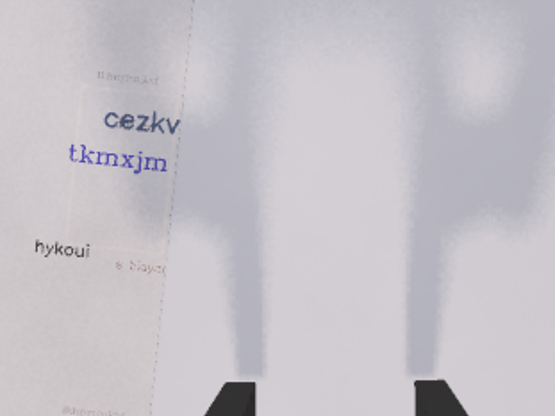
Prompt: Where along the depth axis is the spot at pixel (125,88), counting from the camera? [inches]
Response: 6.2 inches

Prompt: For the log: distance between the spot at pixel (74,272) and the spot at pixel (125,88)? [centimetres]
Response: 3.9 centimetres

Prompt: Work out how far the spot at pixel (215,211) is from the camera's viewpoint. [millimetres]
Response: 158 millimetres

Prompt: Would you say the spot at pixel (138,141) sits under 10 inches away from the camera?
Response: Yep

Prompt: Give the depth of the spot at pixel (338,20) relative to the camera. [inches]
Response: 6.0 inches

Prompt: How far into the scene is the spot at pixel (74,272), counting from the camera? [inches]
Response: 6.3 inches

